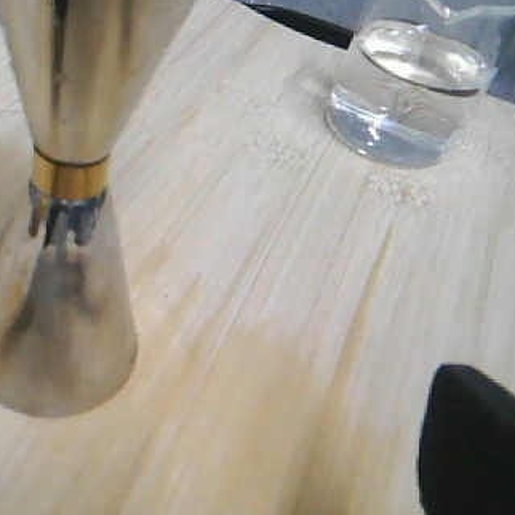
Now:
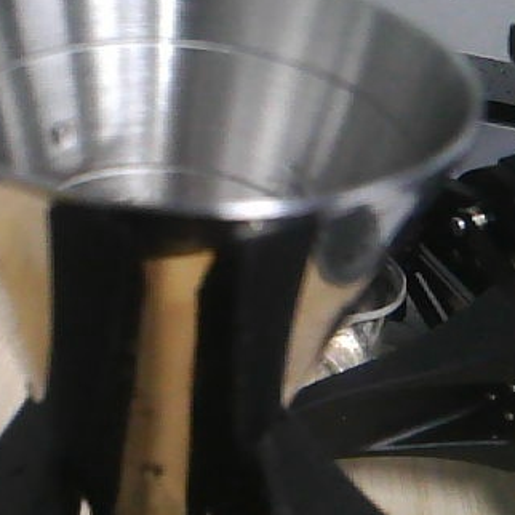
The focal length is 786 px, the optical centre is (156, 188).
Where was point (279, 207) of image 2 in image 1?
moved
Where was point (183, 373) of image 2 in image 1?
moved
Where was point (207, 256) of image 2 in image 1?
moved
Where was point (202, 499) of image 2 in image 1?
moved
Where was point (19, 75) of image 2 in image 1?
out of view
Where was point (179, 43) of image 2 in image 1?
out of view
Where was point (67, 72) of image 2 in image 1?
out of view
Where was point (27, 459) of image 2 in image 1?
on the gripper
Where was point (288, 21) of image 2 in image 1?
out of view
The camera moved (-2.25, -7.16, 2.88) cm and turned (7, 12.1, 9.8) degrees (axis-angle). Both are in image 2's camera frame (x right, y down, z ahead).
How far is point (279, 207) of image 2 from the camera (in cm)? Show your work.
In image 1: it moved, so can't triangulate
Estimated depth ≈ 5.9 cm
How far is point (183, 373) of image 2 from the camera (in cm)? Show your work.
In image 1: it moved, so can't triangulate
Estimated depth ≈ 6.7 cm
